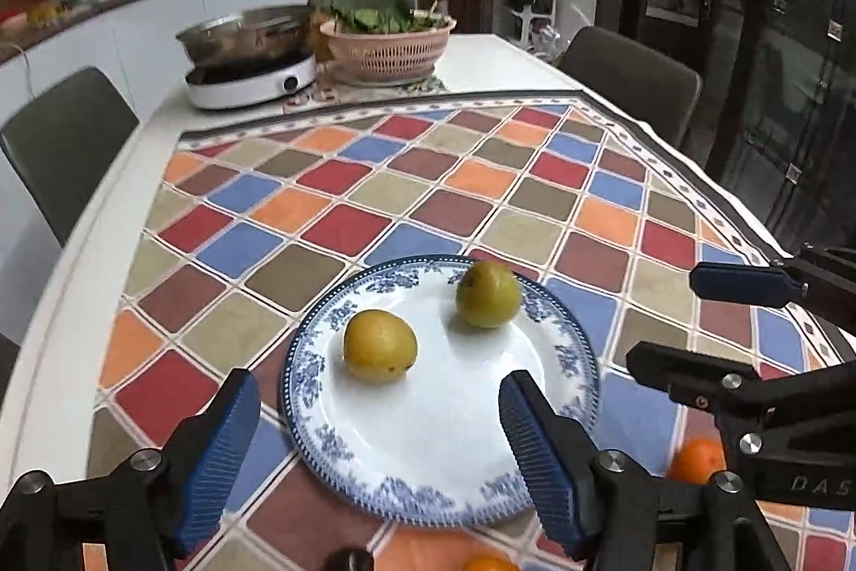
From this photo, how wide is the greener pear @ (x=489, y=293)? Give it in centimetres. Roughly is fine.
5 cm
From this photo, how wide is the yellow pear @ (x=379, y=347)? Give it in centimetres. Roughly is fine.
5 cm
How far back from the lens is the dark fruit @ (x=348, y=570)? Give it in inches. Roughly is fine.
7 in
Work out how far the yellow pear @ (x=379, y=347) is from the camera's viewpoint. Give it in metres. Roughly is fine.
0.26 m
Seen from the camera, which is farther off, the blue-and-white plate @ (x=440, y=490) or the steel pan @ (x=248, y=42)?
The steel pan
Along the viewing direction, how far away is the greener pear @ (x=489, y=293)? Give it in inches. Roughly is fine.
11 in
